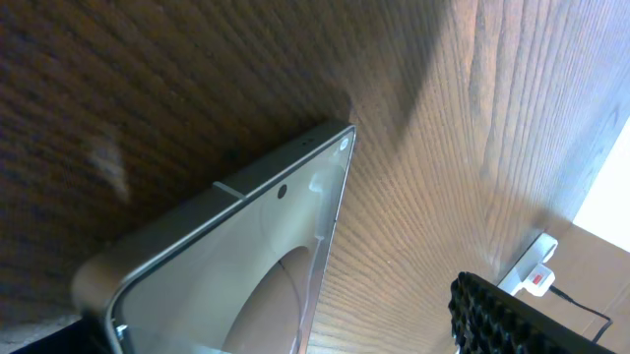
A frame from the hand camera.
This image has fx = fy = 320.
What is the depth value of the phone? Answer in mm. It's about 76 millimeters away.
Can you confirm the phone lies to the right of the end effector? no
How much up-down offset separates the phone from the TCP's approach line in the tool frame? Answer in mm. The phone is 25 millimeters up.
